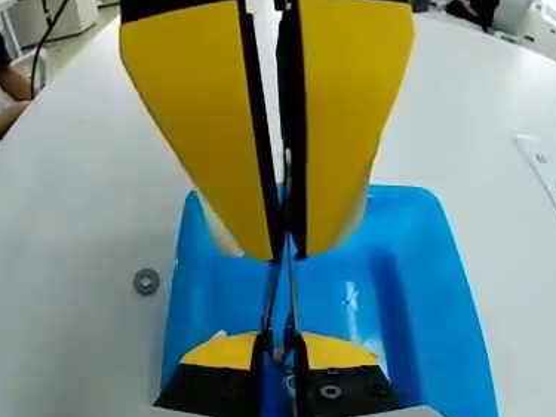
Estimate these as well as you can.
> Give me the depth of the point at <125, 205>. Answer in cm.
roughly 19.7 cm
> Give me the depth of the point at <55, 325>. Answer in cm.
roughly 14.0 cm
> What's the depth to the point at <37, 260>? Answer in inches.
roughly 6.4 in
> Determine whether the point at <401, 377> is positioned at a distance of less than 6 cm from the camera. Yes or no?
no
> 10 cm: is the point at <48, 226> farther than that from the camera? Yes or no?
yes
